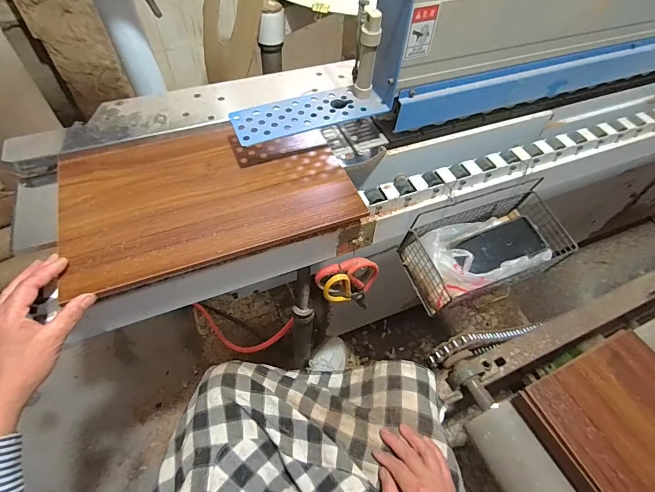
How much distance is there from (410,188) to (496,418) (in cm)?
39.0

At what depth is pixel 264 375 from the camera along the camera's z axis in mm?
612

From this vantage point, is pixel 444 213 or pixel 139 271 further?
pixel 444 213

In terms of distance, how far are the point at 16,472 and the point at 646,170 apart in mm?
1625

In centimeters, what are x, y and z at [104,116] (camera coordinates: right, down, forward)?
(-34.7, -20.1, 56.8)

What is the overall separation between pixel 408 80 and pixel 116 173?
438 mm

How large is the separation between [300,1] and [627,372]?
1073mm

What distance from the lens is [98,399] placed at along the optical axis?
1.227m

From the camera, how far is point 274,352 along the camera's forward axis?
4.121 feet

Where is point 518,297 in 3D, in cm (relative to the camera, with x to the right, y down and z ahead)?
(81.5, 21.8, 155.4)

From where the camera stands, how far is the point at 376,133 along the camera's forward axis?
0.613m

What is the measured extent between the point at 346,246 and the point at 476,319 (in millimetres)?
1098

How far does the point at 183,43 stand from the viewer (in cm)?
196.2

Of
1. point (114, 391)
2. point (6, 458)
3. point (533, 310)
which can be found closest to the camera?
point (6, 458)

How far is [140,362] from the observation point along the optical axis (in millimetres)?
1283

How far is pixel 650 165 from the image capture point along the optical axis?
3.768 ft

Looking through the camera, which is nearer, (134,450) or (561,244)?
(561,244)

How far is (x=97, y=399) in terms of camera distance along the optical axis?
4.033 ft

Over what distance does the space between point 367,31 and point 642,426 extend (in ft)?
2.241

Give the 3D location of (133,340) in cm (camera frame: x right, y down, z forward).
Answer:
(-69.2, 33.5, 130.1)

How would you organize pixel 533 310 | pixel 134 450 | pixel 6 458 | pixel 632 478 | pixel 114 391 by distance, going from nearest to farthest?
pixel 6 458 → pixel 632 478 → pixel 134 450 → pixel 114 391 → pixel 533 310

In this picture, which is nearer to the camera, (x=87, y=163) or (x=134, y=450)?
(x=87, y=163)

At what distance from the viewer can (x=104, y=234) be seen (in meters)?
0.455
